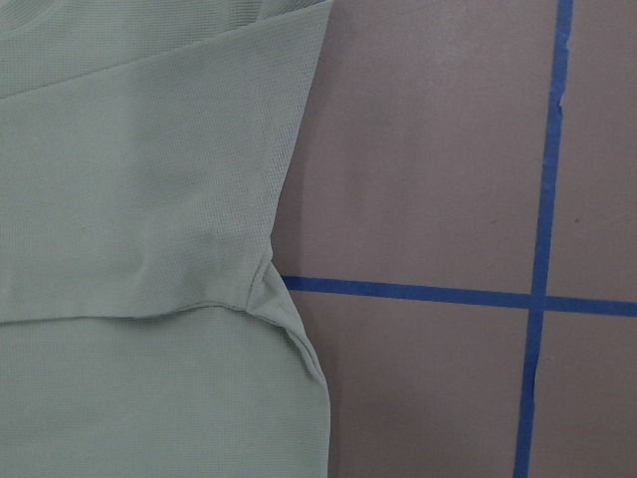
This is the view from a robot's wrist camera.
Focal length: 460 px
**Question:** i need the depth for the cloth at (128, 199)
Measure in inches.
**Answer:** 12.4in, roughly.

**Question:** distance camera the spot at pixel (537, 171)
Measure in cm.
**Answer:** 31.0cm or so.

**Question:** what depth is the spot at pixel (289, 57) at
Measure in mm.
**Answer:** Roughly 312mm from the viewpoint.

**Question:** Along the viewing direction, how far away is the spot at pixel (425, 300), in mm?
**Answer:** I'd estimate 314mm.

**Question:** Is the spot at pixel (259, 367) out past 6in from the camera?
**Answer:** yes

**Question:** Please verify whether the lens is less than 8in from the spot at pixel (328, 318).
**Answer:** no

